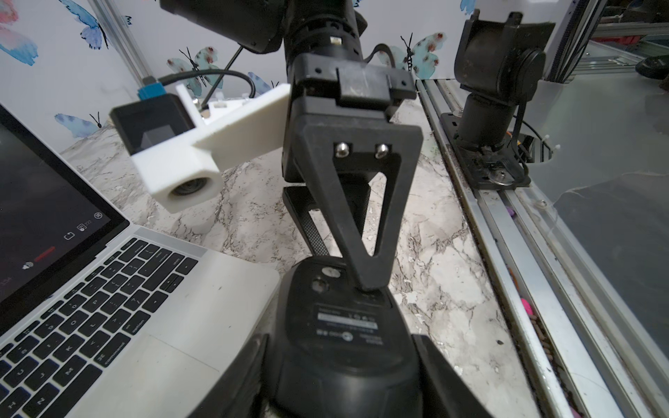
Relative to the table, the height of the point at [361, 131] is 157 mm.
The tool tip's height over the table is 100 mm.
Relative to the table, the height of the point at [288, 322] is 121 mm.
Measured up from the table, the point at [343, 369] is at 123 mm.
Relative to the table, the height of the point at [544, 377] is 0 mm.
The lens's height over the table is 202 mm.
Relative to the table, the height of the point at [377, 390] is 120 mm.
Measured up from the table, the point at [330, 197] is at 142 mm.
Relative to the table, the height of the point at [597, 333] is 0 mm.
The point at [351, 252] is 125 mm above the table.
